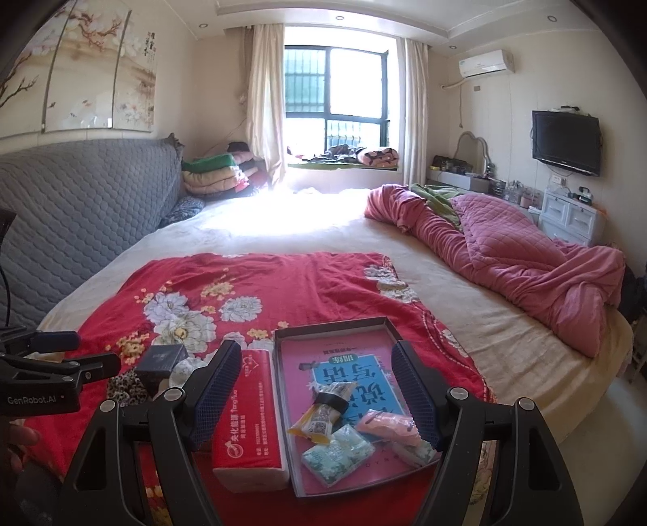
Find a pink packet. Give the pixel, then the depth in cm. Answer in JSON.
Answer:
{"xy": [388, 425], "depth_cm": 26.6}

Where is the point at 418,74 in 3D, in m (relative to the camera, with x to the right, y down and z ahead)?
(1.255, -2.543, 2.176)

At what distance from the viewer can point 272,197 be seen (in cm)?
177.9

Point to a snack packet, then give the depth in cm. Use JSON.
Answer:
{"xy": [324, 413], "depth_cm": 28.5}

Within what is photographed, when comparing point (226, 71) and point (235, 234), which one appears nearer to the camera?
point (235, 234)

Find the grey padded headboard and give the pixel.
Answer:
(81, 194)

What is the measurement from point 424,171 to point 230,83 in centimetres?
266.1

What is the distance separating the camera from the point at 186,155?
218.9 centimetres

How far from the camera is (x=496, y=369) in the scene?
36.5 centimetres

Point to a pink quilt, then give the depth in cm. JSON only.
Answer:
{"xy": [526, 259], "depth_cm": 59.7}

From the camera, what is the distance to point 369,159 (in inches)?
112.84

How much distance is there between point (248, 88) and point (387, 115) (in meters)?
2.143

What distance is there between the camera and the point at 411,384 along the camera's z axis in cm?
8.7

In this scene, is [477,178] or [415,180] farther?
[415,180]

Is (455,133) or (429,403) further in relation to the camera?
(455,133)

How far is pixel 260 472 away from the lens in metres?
0.182

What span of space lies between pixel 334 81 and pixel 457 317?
12.665ft

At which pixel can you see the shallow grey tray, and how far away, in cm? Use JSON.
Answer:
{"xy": [336, 324], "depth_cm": 47.2}

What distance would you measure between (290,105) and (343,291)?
3.542 m

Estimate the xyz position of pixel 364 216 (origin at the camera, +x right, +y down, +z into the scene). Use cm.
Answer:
(25.1, -33.1, 132.1)

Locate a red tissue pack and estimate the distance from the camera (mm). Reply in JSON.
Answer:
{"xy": [251, 421], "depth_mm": 229}

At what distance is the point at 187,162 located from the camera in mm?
1758

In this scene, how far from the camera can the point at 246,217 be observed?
131.7 centimetres
